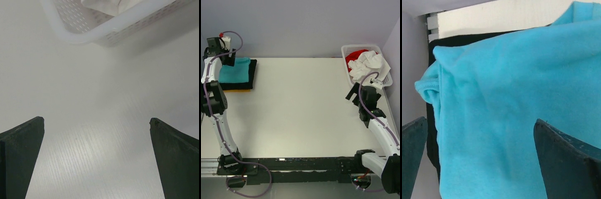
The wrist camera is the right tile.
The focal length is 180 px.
<question>How far apart, point to point, are the turquoise t-shirt at 537,104 and the point at 588,50 (cm)?</question>
<answer>7.1 cm</answer>
<question>Straight-line distance, the point at 589,82 to the point at 562,67 (cm)?</question>
<answer>2.9 cm</answer>
<question>How far from the camera would you say the turquoise t-shirt at 537,104 is (cm)?</question>
<answer>19.4 cm</answer>
<question>How far is the point at 416,189 from where the picture was taken (cm)?</question>
<answer>25.7 cm</answer>
<question>Let me know the depth of the point at 588,50. Answer in cm.</question>
<answer>17.7 cm</answer>
